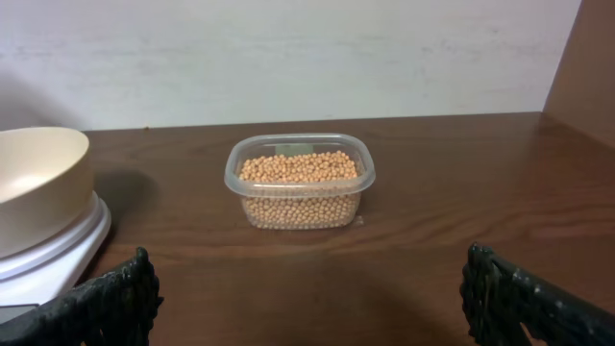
**Question:** For someone looking through this camera's viewfinder, is the scale located at column 41, row 272 on their left or right?
**Answer:** left

**Question:** To retreat from the scale located at column 41, row 272, should a gripper at the image's centre head right or left in the picture?
**Answer:** right

